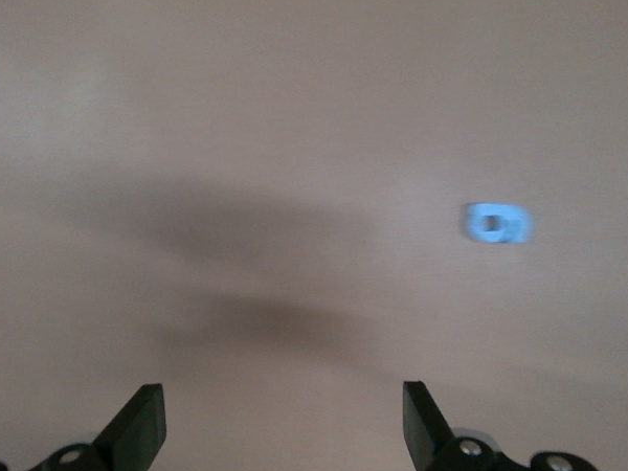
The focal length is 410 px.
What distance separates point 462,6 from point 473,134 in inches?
2.99

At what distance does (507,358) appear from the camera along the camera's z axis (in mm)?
249

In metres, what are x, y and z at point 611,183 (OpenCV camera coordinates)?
(0.178, -0.031, 0.241)

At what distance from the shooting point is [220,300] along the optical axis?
0.256m

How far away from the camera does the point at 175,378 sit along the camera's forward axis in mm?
260

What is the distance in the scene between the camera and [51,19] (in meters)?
0.255

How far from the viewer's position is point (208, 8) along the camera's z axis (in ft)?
0.818

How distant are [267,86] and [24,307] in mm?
215

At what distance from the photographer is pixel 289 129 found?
0.250 m

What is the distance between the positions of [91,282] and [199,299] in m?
0.072

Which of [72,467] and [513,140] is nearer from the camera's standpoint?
[72,467]

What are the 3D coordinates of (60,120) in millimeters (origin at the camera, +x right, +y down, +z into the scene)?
(-163, -74, 257)

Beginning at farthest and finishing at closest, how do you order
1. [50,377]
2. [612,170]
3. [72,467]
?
[50,377] → [612,170] → [72,467]

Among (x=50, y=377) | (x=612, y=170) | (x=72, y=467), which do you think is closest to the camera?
(x=72, y=467)

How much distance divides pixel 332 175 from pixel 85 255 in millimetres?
168

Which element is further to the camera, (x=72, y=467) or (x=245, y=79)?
(x=245, y=79)

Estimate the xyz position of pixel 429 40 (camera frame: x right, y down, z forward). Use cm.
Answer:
(6.9, -11.7, 24.3)

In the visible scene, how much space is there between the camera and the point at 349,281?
0.252m

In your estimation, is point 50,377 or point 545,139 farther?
point 50,377

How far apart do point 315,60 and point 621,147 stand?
190mm

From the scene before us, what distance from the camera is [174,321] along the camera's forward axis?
25.9 centimetres

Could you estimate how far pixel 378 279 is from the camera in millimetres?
251

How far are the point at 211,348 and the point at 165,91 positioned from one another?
0.165 metres
